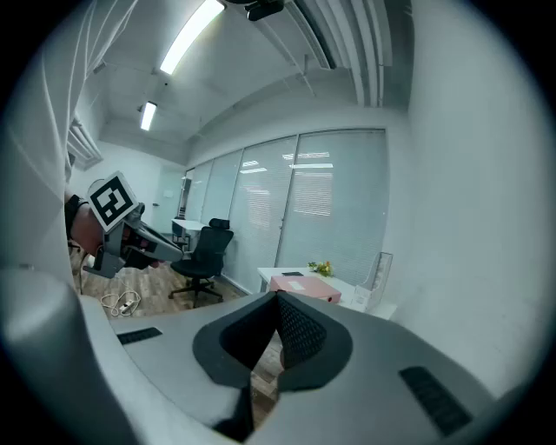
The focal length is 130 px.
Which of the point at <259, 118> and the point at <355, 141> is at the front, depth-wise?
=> the point at <355, 141>
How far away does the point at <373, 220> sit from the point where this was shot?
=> ~1.09 m
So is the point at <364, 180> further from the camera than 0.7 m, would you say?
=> yes
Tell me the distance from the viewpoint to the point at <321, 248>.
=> ~1.35 m
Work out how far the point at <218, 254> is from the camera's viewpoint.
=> ~1.47 m
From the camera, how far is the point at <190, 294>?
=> ~1.55 m
